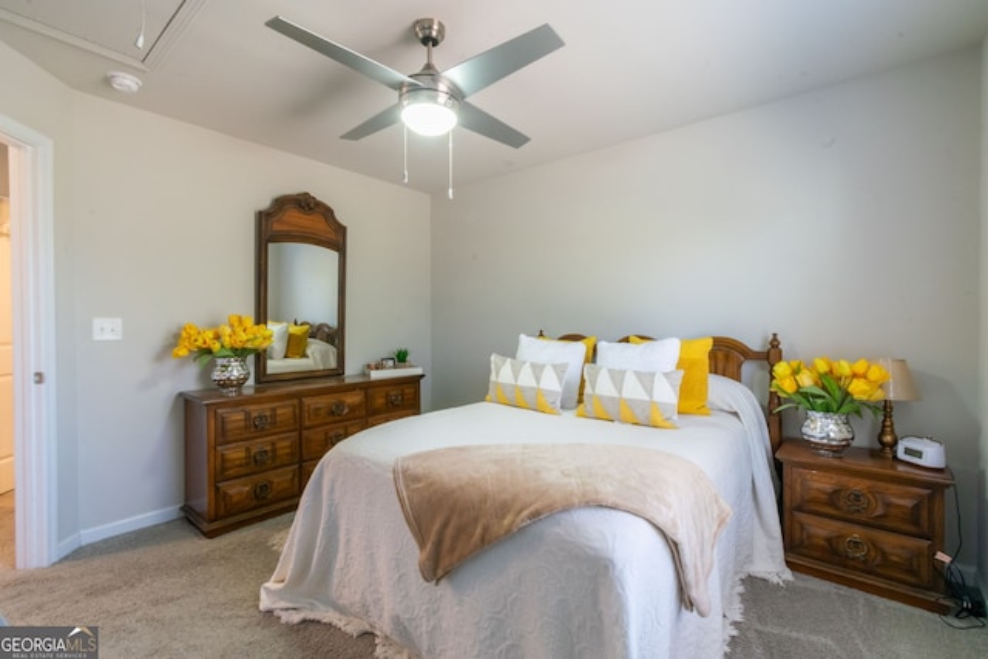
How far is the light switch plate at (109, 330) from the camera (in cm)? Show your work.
Edge pixels: (92, 329), (122, 329)
True span: about 17.8 cm
Span in pixels = 122 - 92 = 30 px
Focal length: about 440 px
Distance = focal length * true span / span in pixels = 440 * 17.8 / 30 = 261.1 cm
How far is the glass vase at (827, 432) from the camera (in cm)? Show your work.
Edge pixels: (800, 433), (854, 433)
True span: about 25.6 cm
Span in pixels = 854 - 800 = 54 px
Distance = focal length * true span / span in pixels = 440 * 25.6 / 54 = 208.6 cm
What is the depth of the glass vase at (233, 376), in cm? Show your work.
Edge pixels: (210, 376), (250, 376)
True span: about 24.9 cm
Span in pixels = 250 - 210 = 40 px
Distance = focal length * true span / span in pixels = 440 * 24.9 / 40 = 273.9 cm
